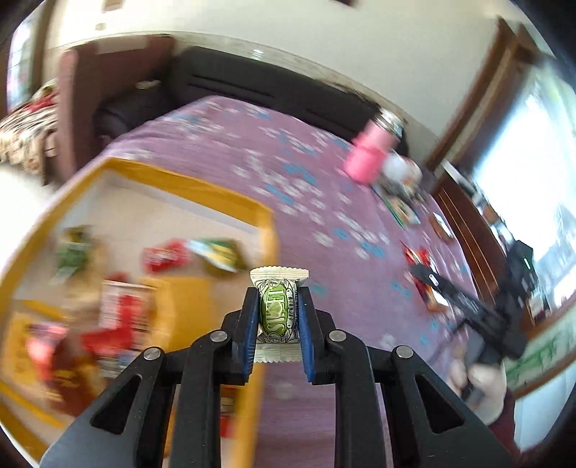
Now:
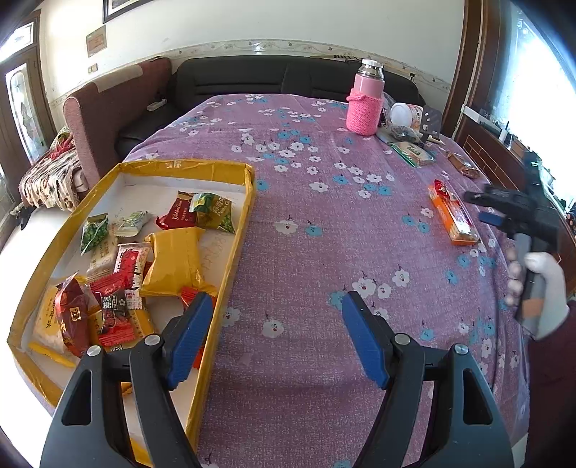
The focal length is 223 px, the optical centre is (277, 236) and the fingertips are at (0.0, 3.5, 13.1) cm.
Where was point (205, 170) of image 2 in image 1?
[214, 197]
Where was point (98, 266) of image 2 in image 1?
[80, 306]
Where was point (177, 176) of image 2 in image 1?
[179, 195]
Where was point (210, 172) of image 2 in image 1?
[220, 202]
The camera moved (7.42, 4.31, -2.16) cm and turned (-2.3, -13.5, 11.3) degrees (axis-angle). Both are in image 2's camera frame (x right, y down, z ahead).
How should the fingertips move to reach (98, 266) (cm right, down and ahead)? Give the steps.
Match in image 1: (80, 306)
Lens distortion: too large to triangulate
Estimated depth ~ 16.7 cm
Right of the camera ~ -17.8 cm
Down from the camera ~ 3.0 cm
Offset = (right, down, depth) - fingertips = (-17.8, 3.0, 16.7) - (0.0, 3.5, 13.1) = (-17.8, -0.5, 3.6) cm
Would the fingertips close on that exact spot? no
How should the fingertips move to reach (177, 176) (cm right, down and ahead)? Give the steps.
Match in image 1: (179, 195)
Lens distortion: noticeable, but triangulation still works here
Without the rotation = (179, 195) rotated by (2.3, 13.5, -11.3) degrees = (230, 203)
Shift in x = 230 - 177 = 53 px
Pixels from centre = 230 - 277 = -47 px
Depth = (focal length * move right - pixels from centre * move ahead) / shift = (223 * 7.42 - (-47) * (-2.16)) / 53 = (1654.66 - 101.52) / 53 = 1553.14 / 53 = 29.3 cm
Right of the camera ~ -14.5 cm
Down from the camera ~ -8.7 cm
Offset = (right, down, depth) - fingertips = (-14.5, -8.7, 29.3) - (0.0, 3.5, 13.1) = (-14.5, -12.2, 16.2) cm
Would the fingertips close on that exact spot? no
